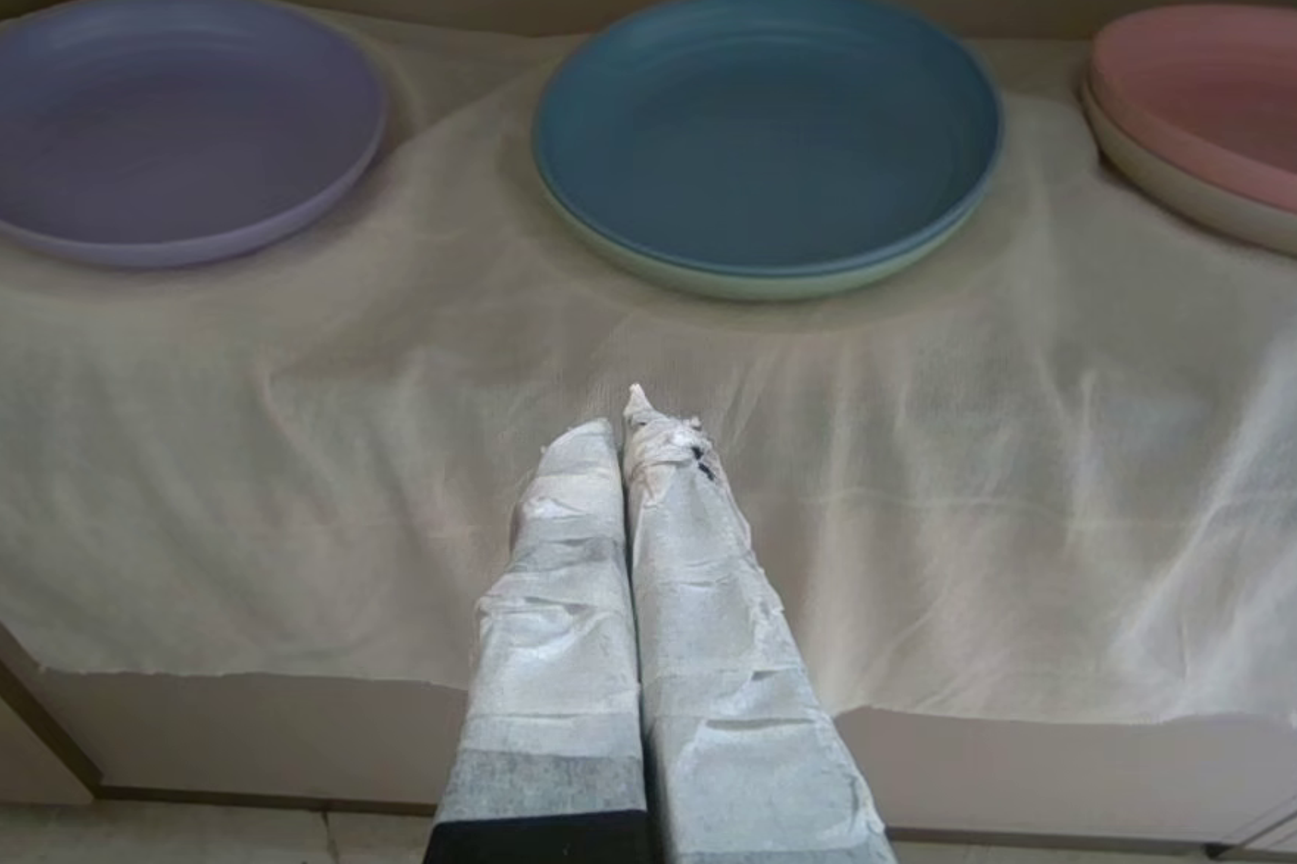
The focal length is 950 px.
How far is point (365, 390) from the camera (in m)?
0.371
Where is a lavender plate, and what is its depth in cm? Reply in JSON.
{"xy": [156, 131], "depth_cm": 44.6}
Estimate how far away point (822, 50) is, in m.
0.445
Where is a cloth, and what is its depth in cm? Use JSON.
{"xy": [1104, 448], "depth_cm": 37.4}
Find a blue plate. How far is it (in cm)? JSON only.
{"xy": [770, 124], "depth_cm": 42.7}
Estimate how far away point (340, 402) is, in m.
0.372
